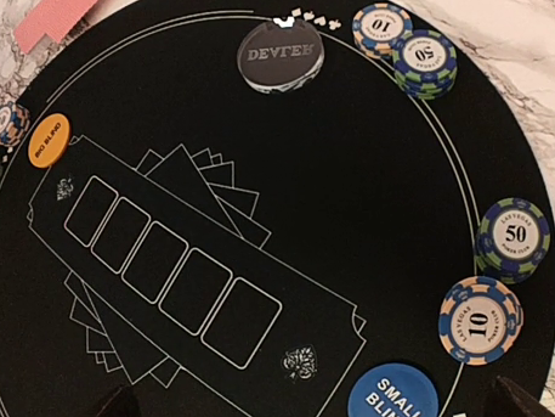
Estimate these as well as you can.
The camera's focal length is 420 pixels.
To end up at the blue button at (394, 399), should the orange button at (50, 137) be nudged left or right?
(A) right (B) left
(A) right
To reach the blue button at (394, 399), which is stationary, would the orange button at (50, 137) move closer to the camera or farther from the camera?
(A) farther (B) closer
(B) closer
Against the blue button at (394, 399), is the orange button at (50, 137) down or up in the picture?
(A) down (B) up
(B) up
